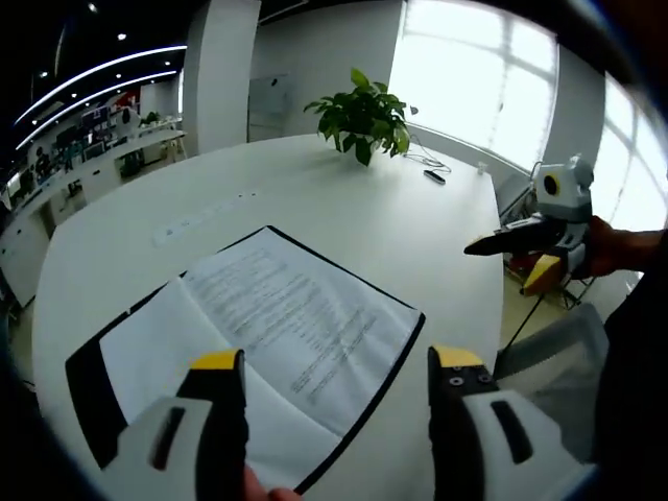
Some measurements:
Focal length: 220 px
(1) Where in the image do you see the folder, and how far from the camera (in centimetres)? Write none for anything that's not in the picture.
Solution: [260, 313], 24.7 centimeters
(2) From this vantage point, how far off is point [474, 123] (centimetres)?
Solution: 159.5 centimeters
